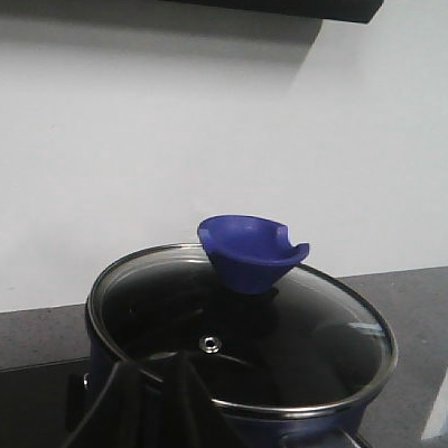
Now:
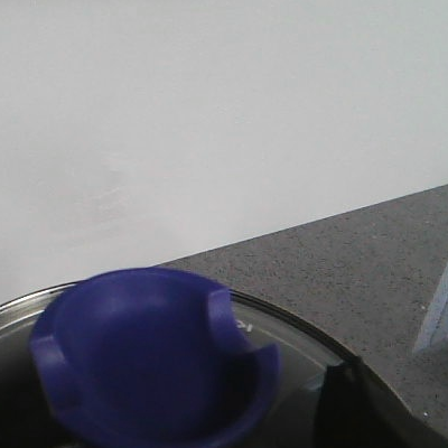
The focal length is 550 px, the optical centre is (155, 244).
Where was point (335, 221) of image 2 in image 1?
[361, 278]
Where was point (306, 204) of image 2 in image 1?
[338, 261]
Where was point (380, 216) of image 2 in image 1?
[398, 279]
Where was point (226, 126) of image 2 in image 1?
[281, 191]
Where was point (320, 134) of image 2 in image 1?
[352, 208]
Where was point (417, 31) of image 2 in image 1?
[430, 140]
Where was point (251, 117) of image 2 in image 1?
[300, 187]
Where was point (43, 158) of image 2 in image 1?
[152, 196]
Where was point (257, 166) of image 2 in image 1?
[301, 224]
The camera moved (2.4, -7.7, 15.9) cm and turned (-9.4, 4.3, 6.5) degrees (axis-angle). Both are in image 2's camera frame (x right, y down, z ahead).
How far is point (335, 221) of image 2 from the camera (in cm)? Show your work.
Match in image 1: (361, 278)
Lens distortion: small
Without the rotation = (361, 278) rotated by (9.4, -4.3, -6.5) degrees = (314, 167)
Parallax in y = 167 − 221 = -54 px
Pixels from centre = 167 − 244 = -77 px
Depth = (focal length × move down − pixels from centre × move ahead) / parallax = (550 × (-7.7) − (-77) × 15.9) / (-54) = (-4235 − (-1224.3)) / (-54) = -3010.7 / (-54) = 55.8 cm
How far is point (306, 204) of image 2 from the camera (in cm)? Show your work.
Match in image 1: (338, 261)
Lens distortion: small
Without the rotation = (338, 261) rotated by (9.4, -4.3, -6.5) degrees = (291, 153)
Parallax in y = 153 − 204 = -51 px
Pixels from centre = 153 − 244 = -91 px
Depth = (focal length × move down − pixels from centre × move ahead) / parallax = (550 × (-7.7) − (-91) × 15.9) / (-51) = (-4235 − (-1446.9)) / (-51) = -2788.1 / (-51) = 54.7 cm
